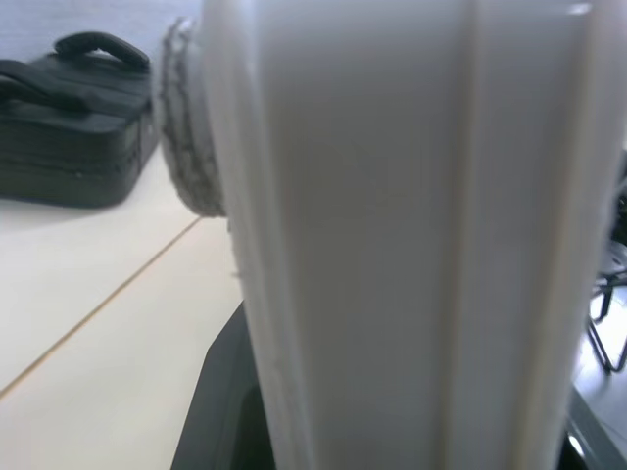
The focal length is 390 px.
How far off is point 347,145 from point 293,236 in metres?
0.015

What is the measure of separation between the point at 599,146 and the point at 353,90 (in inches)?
1.32

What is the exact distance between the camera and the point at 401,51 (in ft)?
0.165

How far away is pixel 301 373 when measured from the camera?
61 mm

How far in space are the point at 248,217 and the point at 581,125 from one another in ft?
0.154

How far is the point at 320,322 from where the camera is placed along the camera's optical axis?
0.060 m

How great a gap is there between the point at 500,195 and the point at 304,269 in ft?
0.099

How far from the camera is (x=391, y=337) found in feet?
0.198

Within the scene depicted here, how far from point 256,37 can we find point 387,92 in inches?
0.73

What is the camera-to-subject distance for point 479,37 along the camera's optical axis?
0.162 feet

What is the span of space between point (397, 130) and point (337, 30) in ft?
0.050

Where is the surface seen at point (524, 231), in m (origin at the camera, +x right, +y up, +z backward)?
(0.031, 0.001, -0.056)

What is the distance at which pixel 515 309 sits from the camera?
2.30 inches

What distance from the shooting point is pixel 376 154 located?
0.177 feet

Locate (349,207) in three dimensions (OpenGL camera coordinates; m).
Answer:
(0.005, 0.004, -0.056)

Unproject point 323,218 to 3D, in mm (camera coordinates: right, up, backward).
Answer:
(2, 3, -57)

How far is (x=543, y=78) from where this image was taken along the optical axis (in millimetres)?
50

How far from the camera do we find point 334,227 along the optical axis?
0.188ft
